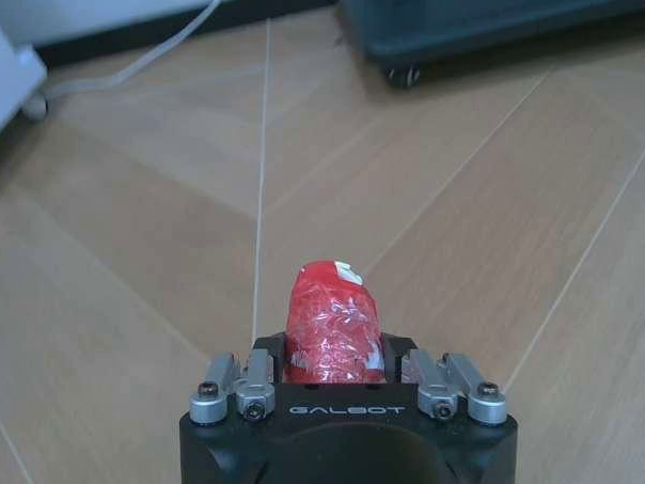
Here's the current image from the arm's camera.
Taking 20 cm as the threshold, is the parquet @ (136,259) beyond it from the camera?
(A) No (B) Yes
(B) Yes
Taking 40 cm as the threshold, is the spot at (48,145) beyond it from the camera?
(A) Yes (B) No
(A) Yes
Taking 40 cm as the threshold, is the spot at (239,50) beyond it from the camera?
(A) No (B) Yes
(B) Yes
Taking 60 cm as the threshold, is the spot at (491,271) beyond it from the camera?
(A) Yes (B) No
(B) No
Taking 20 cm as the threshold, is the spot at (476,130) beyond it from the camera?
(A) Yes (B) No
(A) Yes
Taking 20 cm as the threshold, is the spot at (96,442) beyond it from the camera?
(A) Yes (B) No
(A) Yes
